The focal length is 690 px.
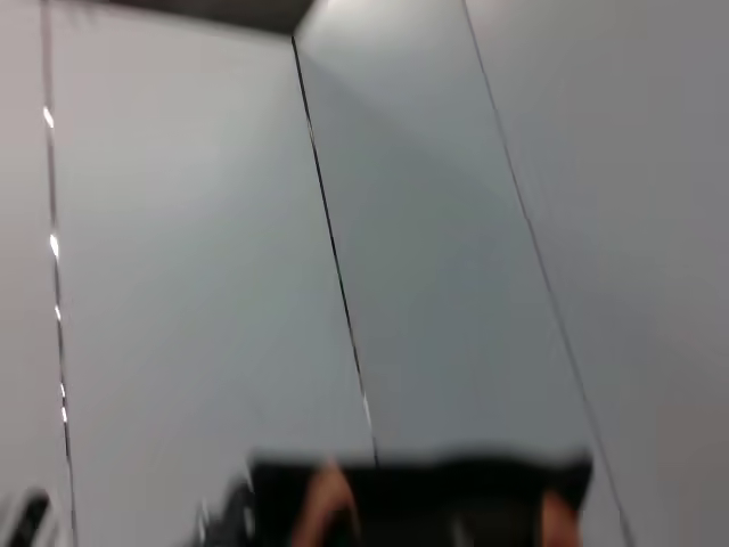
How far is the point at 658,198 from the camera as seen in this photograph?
1.942ft

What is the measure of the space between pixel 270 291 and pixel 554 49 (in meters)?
0.473

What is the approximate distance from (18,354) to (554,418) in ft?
1.901

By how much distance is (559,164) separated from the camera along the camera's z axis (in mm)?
682

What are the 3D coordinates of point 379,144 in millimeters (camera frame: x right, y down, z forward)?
(10, -179, 940)

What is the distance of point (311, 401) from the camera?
2.984ft

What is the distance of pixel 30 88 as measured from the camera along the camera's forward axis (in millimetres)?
885

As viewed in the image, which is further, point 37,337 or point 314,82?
point 314,82

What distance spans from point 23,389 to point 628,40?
71.3 cm

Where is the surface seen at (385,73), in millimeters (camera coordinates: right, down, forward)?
(18, -275, 943)

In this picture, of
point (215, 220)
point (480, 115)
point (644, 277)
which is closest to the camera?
point (644, 277)

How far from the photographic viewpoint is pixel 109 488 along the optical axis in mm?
769

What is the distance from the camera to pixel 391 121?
3.024 ft

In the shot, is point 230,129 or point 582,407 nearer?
point 582,407

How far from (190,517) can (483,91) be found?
58.8 centimetres

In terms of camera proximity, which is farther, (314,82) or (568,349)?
(314,82)

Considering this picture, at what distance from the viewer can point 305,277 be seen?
973mm

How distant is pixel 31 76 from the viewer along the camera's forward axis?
89.1 centimetres

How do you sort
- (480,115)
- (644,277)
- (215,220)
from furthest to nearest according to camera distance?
(215,220)
(480,115)
(644,277)

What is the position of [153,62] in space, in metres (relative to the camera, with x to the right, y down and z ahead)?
(-0.312, -0.304, 0.991)

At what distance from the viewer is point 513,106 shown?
0.739 m

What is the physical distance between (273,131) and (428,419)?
0.497m

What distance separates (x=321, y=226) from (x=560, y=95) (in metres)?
0.435
